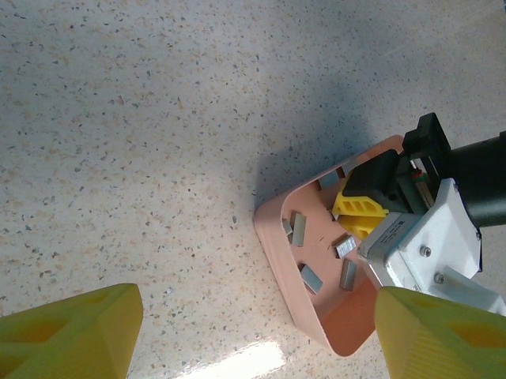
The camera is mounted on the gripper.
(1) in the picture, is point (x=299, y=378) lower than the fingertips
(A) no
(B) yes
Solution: B
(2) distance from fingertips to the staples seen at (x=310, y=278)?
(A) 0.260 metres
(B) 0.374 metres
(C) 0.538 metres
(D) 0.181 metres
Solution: D
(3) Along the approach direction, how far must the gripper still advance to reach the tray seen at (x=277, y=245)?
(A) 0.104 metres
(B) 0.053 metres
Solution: A
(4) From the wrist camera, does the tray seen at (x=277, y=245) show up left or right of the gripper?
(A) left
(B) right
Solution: B
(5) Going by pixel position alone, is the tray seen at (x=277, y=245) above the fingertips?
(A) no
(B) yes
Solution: B
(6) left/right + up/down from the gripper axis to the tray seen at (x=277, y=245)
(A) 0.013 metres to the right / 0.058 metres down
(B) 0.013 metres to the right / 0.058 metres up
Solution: A
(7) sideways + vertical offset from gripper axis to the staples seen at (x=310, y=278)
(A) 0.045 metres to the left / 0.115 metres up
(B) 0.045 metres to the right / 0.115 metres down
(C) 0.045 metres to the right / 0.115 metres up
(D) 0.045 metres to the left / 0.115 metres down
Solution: B
